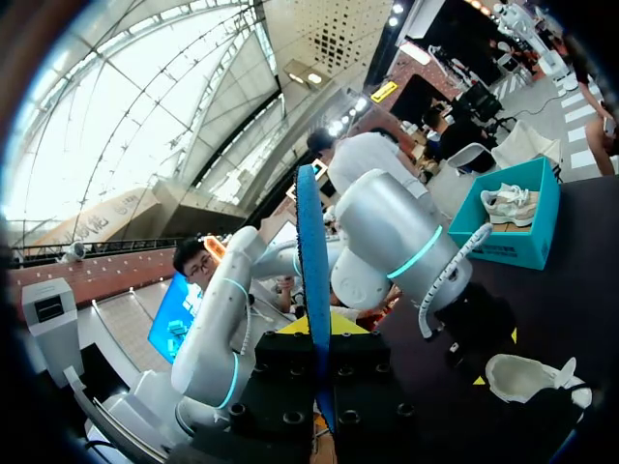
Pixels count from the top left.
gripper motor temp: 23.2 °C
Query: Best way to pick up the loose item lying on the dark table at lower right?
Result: Grip gently by the rim.
Query: Which is the more faraway one, the surface at (220, 211) or the point at (310, 262)?
Result: surface at (220, 211)
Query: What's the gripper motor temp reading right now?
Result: The gripper motor is at 23.2 °C.
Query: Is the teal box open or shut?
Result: The teal box is open.
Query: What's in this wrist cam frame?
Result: A fisheye view of a gripper holding a thin blue item, with white robot arms, a teal box, shoes on a dark table and people in a large glass-roofed hall.
